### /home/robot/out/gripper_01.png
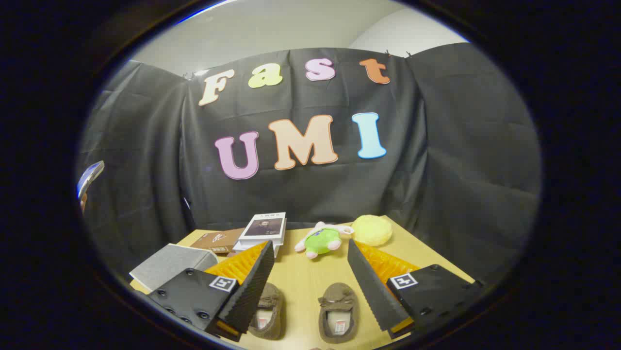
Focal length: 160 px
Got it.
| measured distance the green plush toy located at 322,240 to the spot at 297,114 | 0.750 m |
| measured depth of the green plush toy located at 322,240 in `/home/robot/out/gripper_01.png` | 0.507 m |
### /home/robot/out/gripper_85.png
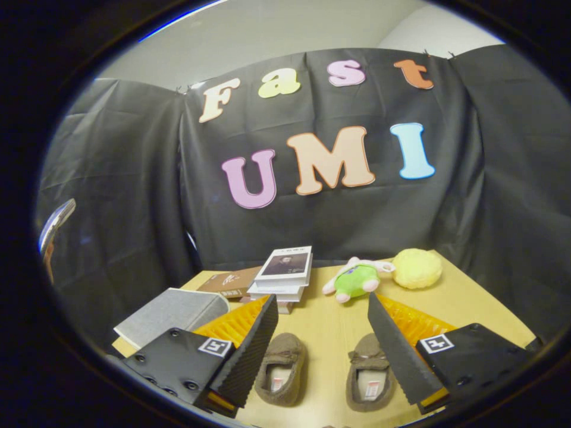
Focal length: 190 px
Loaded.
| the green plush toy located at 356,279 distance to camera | 0.478 m |
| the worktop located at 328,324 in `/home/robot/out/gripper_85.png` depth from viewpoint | 0.429 m |
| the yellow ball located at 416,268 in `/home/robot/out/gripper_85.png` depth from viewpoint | 0.445 m |
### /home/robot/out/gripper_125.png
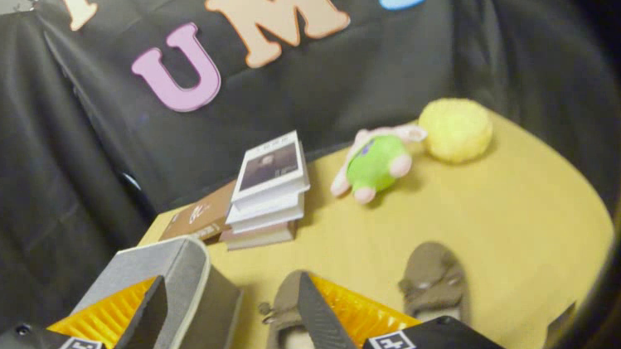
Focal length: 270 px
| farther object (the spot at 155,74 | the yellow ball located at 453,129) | the spot at 155,74 |
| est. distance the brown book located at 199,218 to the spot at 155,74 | 0.620 m |
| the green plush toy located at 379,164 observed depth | 0.508 m |
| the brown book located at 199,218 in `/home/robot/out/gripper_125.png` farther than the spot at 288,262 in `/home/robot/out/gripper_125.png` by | 0.155 m |
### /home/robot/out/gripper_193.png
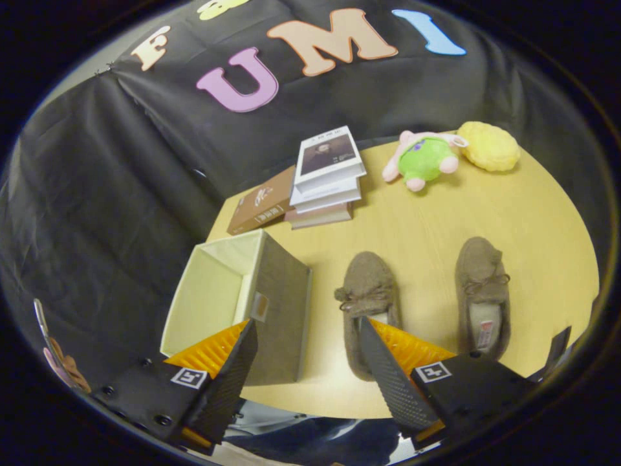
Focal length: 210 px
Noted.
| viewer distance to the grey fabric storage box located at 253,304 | 0.244 m |
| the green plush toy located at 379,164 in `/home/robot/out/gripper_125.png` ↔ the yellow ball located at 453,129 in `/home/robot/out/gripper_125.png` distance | 0.190 m |
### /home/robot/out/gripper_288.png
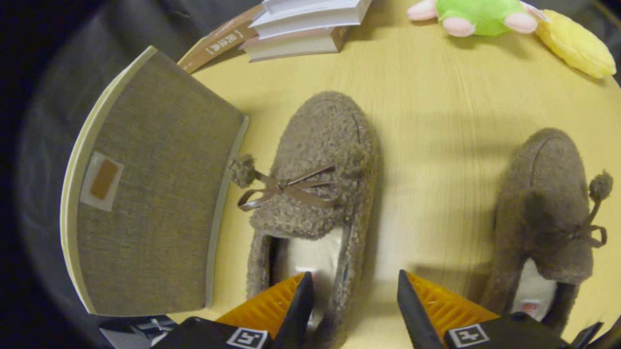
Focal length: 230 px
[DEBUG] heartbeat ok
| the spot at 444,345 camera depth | 0.048 m |
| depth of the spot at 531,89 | 0.164 m |
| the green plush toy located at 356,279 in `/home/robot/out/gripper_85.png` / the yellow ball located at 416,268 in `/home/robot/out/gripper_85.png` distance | 0.185 m |
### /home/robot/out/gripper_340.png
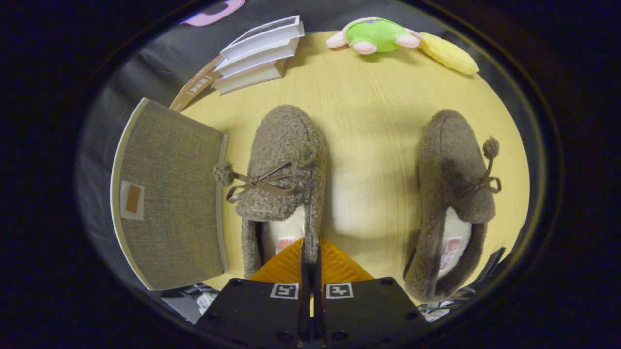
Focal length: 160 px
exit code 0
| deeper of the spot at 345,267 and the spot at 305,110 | the spot at 305,110 |
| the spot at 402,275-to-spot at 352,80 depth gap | 0.067 m |
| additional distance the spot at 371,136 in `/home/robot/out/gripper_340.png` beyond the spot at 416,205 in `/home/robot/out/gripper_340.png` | 0.028 m |
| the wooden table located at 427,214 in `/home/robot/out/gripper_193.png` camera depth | 0.404 m |
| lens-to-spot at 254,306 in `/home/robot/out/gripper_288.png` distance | 0.095 m |
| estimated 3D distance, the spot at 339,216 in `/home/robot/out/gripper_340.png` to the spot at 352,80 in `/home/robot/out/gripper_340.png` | 0.245 m |
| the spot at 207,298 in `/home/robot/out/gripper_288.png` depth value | 0.221 m |
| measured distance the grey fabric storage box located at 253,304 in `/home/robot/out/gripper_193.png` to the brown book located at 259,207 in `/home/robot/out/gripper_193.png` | 0.410 m |
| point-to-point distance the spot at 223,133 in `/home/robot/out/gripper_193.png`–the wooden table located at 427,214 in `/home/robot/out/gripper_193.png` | 0.849 m |
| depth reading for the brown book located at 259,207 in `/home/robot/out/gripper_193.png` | 0.601 m |
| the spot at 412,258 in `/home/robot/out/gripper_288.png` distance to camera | 0.160 m |
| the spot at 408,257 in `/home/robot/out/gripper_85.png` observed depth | 0.503 m |
